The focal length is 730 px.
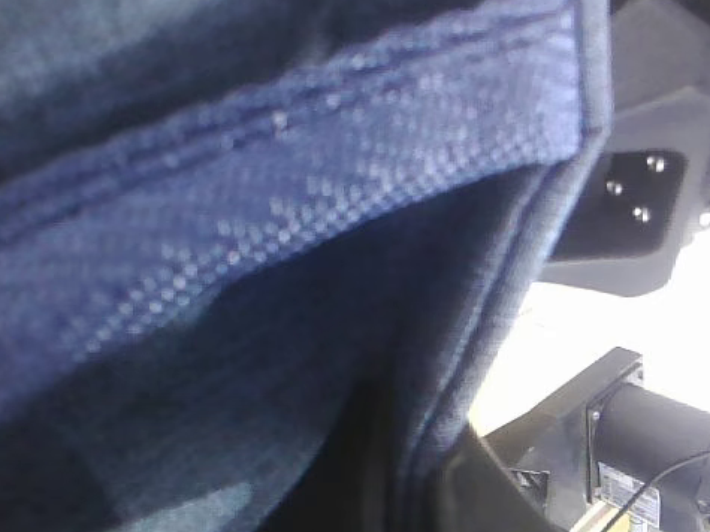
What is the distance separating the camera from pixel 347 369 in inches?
4.30

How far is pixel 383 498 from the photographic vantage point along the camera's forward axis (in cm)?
8.6

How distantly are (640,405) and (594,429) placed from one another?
0.131 ft

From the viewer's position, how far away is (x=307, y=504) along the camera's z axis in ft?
0.272

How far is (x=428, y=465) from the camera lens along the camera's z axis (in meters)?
0.091

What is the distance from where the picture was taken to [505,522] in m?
0.078

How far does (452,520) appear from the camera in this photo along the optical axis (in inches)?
3.11

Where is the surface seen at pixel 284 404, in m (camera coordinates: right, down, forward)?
(-0.010, 0.020, 0.110)

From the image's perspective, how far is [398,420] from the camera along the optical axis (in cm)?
9.9

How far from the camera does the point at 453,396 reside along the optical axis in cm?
9.5

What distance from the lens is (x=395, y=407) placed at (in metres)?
0.103

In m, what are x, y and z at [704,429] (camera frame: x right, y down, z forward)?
(0.251, 0.118, 0.525)

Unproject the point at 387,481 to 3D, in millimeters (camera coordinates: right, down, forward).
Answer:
(4, 26, 91)
